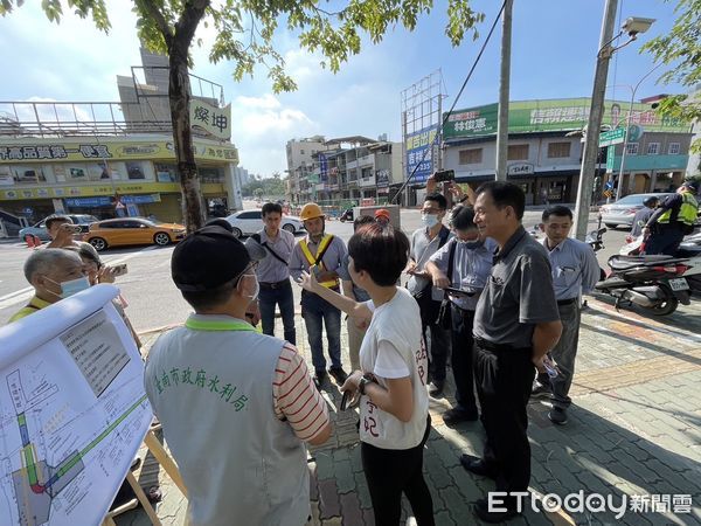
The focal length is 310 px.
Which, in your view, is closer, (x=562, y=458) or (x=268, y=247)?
(x=562, y=458)

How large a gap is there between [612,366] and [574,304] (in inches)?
50.3

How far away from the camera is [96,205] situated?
75.7 ft

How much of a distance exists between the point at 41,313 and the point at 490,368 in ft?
7.22

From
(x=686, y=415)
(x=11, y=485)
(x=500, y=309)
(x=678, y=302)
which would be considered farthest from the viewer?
(x=678, y=302)

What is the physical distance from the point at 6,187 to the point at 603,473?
110 feet

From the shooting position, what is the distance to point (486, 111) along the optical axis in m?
25.7

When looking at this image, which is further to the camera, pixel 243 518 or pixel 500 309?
pixel 500 309

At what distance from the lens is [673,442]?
2342 mm

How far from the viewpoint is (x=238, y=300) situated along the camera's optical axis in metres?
1.09

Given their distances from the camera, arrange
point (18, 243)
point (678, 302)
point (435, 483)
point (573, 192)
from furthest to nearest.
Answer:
point (573, 192) → point (18, 243) → point (678, 302) → point (435, 483)

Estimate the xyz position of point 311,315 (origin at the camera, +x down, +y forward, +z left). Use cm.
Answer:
(55, 325, 41)

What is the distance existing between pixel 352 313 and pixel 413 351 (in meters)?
0.66

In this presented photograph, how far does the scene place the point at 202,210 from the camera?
2.81m

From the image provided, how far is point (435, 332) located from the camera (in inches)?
122

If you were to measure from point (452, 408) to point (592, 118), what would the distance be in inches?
176

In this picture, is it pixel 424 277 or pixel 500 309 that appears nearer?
pixel 500 309

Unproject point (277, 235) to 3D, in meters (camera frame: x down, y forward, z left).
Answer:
(-0.31, 3.48, 0.82)

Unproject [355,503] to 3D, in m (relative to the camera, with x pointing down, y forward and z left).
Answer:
(1.56, 2.00, -0.03)

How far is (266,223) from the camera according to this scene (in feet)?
11.2

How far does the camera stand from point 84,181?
74.2 ft

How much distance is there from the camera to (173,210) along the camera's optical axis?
2558cm

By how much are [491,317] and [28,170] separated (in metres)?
32.1
